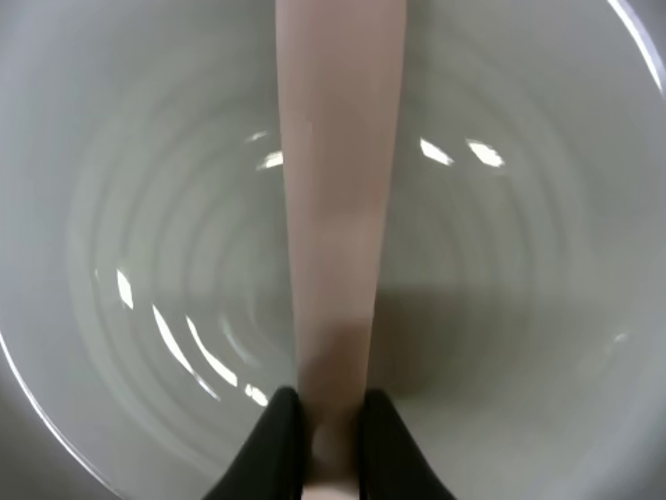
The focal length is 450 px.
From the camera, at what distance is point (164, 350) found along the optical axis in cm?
9.7

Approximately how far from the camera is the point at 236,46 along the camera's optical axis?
8.2 cm

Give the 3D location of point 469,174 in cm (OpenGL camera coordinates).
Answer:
(2.6, 1.4, -8.5)

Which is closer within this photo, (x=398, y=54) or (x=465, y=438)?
(x=398, y=54)

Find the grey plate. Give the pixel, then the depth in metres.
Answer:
(555, 278), 0.092 metres

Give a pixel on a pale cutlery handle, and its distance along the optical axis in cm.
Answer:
(336, 209), 8.1 cm

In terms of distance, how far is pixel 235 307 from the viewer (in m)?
0.095

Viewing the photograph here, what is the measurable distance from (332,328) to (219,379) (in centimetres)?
3.1

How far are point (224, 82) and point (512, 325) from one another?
7.6 centimetres

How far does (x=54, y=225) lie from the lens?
0.300 ft

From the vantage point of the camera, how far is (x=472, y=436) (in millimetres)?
99

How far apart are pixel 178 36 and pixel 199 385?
0.234 ft

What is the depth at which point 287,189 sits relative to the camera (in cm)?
8.2

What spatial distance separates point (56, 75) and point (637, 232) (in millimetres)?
117

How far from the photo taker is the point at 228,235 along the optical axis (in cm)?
9.1

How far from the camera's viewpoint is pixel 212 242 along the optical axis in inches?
3.62

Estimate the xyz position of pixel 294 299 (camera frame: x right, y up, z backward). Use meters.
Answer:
(-0.007, -0.009, -0.087)
